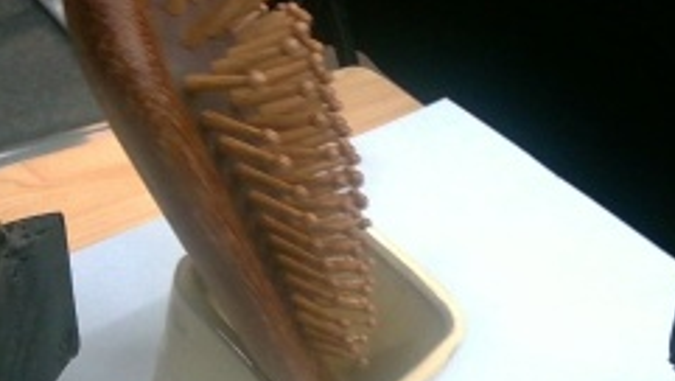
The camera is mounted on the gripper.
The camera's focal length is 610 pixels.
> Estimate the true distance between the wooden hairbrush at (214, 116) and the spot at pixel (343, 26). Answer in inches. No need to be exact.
56 inches
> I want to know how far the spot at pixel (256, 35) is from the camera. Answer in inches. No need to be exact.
4 inches
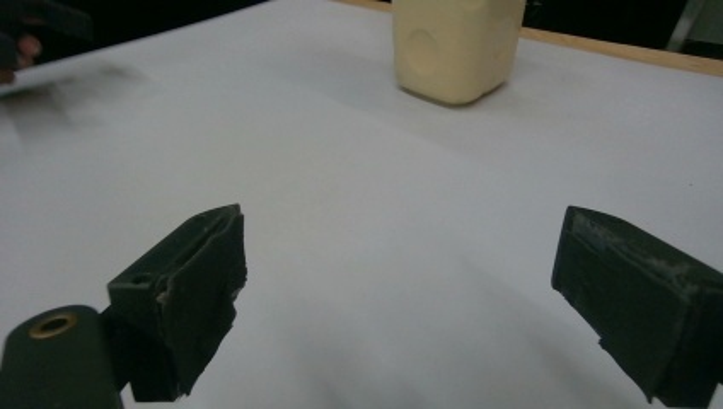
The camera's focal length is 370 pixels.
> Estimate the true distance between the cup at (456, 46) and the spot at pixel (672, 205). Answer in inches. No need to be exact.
6 inches
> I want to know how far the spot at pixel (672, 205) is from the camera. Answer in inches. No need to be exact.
8 inches
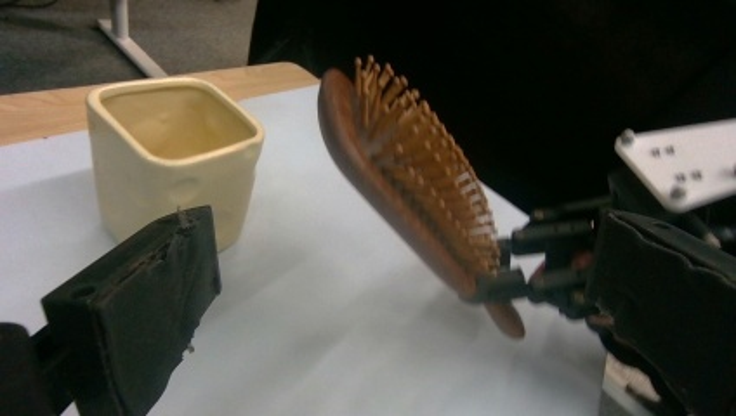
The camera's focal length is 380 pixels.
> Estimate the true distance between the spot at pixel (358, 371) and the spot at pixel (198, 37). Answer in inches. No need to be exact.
77 inches
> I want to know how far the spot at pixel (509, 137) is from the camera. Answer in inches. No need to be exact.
46 inches
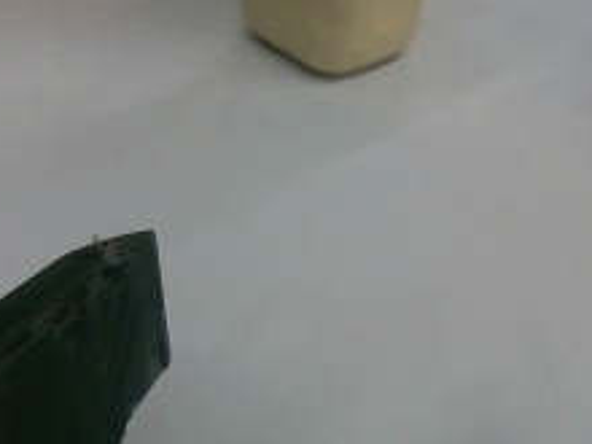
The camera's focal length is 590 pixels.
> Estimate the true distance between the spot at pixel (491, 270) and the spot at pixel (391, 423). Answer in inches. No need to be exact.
3 inches
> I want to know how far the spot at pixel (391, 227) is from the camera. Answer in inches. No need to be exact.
9 inches
